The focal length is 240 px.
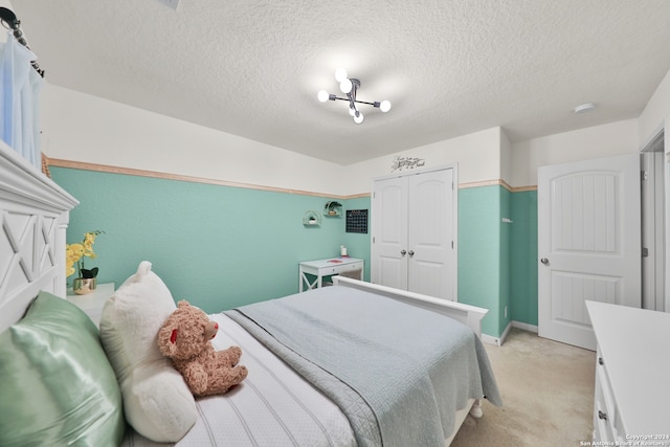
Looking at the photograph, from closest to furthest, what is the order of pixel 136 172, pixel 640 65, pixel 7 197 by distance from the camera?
pixel 7 197 → pixel 640 65 → pixel 136 172

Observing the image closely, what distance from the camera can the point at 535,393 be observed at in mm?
1812

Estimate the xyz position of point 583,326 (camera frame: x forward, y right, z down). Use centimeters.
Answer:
(245, 254, 105)

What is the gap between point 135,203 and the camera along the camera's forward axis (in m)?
2.23

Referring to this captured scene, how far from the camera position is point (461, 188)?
2.84 meters

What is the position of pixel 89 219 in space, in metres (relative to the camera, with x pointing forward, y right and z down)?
(2.02, -2.07, -0.04)

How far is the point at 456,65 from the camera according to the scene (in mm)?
1636

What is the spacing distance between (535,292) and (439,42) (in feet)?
9.61

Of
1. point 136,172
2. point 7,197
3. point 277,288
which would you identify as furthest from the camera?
point 277,288

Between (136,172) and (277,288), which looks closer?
(136,172)

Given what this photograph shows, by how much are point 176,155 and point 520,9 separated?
9.52 ft

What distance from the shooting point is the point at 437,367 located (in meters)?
1.14

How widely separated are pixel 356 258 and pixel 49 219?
337 centimetres

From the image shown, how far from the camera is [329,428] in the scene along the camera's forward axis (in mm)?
786

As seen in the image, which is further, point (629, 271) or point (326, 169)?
point (326, 169)

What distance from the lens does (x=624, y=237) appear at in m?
2.27

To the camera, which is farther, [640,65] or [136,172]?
[136,172]

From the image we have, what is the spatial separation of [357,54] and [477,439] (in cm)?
249

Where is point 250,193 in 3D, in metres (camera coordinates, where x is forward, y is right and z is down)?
(2.98, -1.05, -0.38)

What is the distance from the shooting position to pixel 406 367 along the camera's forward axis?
1.07 meters

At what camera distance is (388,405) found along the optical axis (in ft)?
2.98

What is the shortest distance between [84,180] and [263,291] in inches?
79.1

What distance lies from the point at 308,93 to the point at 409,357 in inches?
80.0
